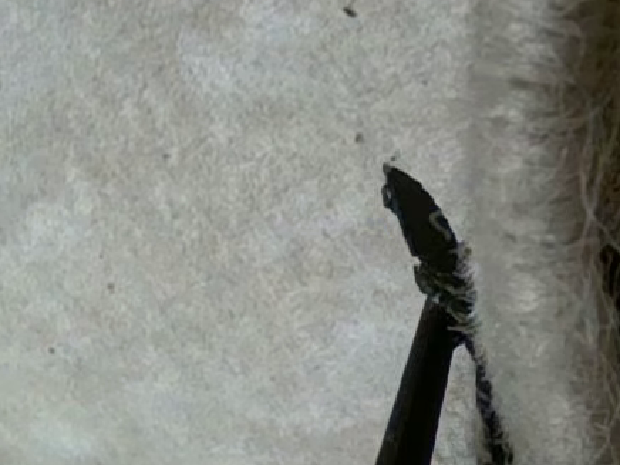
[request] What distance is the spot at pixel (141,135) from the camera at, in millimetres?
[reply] roughly 401 millimetres
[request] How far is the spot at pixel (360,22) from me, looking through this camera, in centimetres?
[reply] roughly 31.0 centimetres
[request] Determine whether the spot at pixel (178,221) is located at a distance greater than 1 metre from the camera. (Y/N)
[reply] N
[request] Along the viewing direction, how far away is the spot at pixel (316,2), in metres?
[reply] roughly 0.315 metres
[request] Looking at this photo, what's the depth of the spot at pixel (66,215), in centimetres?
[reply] roughly 46.1 centimetres
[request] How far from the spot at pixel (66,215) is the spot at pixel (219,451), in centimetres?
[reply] roughly 15.9 centimetres
